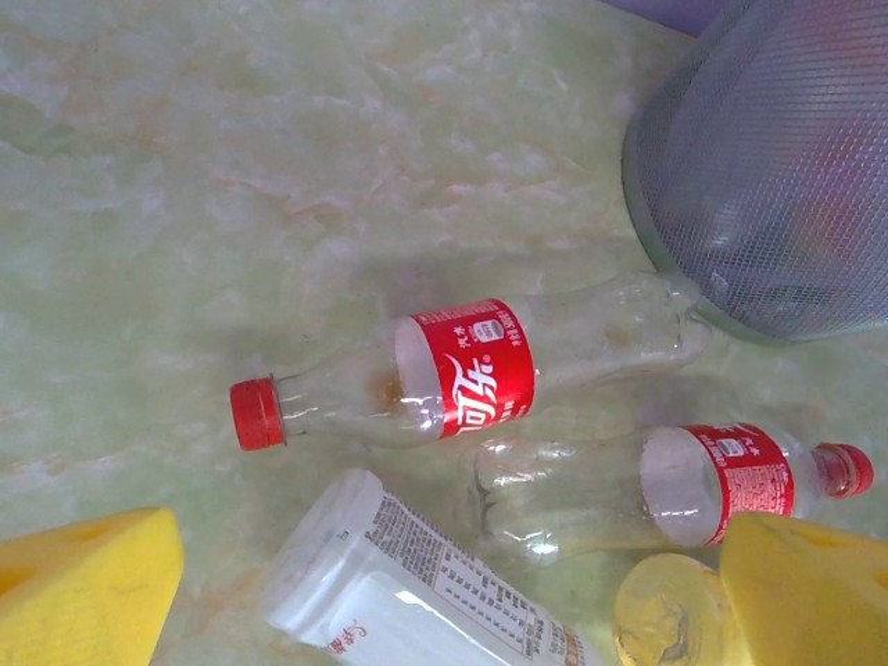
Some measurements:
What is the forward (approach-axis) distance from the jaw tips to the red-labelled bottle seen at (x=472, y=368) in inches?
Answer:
Close to 5.1 inches.
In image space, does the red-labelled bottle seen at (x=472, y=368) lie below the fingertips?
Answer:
No.
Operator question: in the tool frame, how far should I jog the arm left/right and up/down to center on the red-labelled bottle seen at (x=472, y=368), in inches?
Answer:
Go 0.3 inches to the right and 2.2 inches down.
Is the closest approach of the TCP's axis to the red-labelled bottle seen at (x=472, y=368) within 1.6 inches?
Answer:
No
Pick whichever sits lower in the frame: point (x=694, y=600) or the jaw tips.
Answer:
In the frame, point (x=694, y=600) appears lower than the jaw tips.
